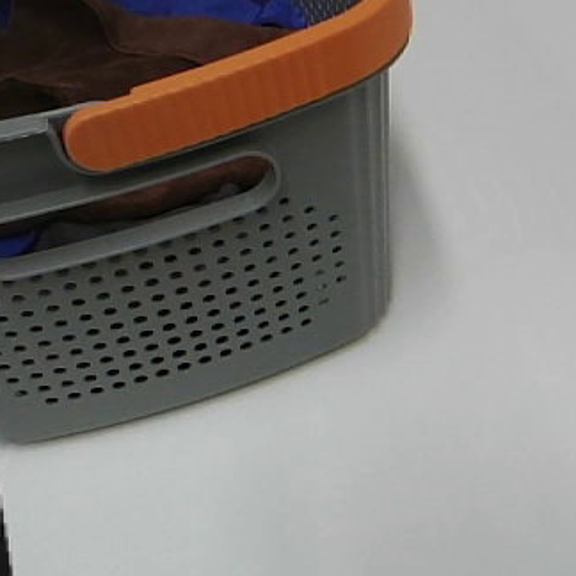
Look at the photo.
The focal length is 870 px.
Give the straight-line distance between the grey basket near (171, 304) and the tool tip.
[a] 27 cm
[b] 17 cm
a
